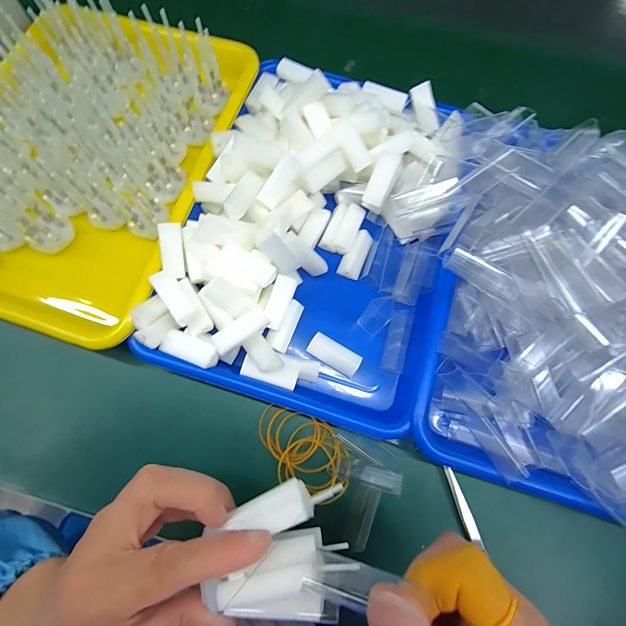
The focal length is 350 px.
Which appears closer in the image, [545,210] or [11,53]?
[545,210]

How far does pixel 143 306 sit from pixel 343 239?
0.18 metres

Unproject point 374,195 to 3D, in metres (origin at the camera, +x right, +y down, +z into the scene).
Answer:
(0.055, -0.105, 0.309)

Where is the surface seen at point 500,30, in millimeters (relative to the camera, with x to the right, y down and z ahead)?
(689, -1039, 1273)

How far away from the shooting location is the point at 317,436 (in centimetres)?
28.7

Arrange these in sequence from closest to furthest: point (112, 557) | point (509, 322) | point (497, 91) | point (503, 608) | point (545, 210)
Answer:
1. point (503, 608)
2. point (112, 557)
3. point (545, 210)
4. point (509, 322)
5. point (497, 91)

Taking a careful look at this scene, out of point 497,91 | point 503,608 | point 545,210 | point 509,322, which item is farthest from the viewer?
point 497,91

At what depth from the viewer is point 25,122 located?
337 millimetres

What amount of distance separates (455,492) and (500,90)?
1.63 m

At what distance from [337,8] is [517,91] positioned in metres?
0.76

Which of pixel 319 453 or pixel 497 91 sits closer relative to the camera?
pixel 319 453

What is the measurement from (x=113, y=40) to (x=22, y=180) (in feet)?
0.57

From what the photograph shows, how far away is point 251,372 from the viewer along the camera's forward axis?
28.0 cm

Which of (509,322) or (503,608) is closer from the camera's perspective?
(503,608)

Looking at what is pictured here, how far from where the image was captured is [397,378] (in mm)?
299

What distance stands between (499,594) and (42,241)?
400 mm

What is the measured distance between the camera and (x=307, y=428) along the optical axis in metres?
0.29

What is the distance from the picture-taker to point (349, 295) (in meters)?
0.33

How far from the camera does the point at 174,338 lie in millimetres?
285

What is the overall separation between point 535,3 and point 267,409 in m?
1.70

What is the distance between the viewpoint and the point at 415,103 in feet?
1.13

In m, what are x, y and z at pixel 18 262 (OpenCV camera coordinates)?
(-0.275, -0.048, 0.323)

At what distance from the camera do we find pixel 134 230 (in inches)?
12.27
